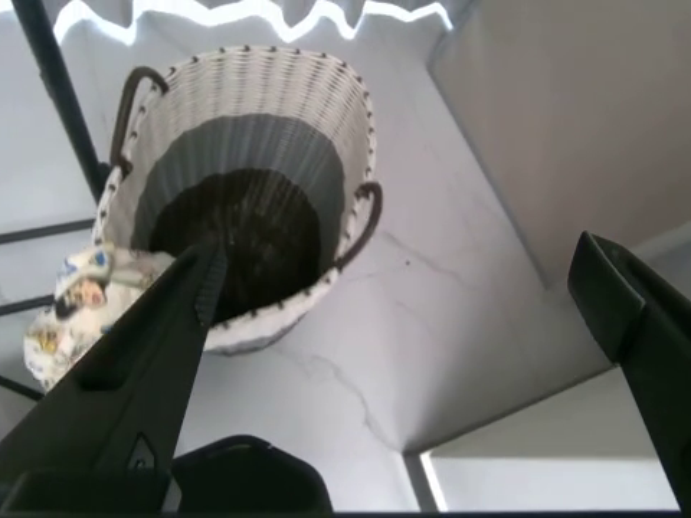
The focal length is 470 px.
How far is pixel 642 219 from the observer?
1.02m

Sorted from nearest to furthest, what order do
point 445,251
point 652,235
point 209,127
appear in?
1. point 209,127
2. point 652,235
3. point 445,251

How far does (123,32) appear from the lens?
1.18 metres

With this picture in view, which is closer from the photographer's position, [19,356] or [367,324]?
[19,356]

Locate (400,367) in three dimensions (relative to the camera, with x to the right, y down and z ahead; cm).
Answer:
(12.8, 25.1, 107.3)

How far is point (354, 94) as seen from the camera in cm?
76.9

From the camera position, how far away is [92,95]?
109.5 centimetres

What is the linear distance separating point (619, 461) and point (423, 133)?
1024mm

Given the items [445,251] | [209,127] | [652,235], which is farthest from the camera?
[445,251]

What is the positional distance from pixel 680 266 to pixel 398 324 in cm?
66.5

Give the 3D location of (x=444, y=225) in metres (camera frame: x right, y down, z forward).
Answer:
(0.264, -0.092, 1.238)

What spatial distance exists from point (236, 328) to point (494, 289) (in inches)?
33.27

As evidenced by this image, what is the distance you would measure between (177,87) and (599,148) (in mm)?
920

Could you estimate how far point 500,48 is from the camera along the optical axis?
1.24 m

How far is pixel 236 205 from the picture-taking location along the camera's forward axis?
3.352ft

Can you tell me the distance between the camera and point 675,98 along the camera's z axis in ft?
2.95

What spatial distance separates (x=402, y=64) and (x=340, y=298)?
77.3cm

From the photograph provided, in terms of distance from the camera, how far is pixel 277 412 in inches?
37.82

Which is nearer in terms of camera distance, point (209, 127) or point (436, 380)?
point (209, 127)

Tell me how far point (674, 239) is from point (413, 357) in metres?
0.63

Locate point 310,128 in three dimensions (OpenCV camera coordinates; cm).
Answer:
(-6.7, -24.6, 87.9)

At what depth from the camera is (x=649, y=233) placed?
1.01m

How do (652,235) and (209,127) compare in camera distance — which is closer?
(209,127)
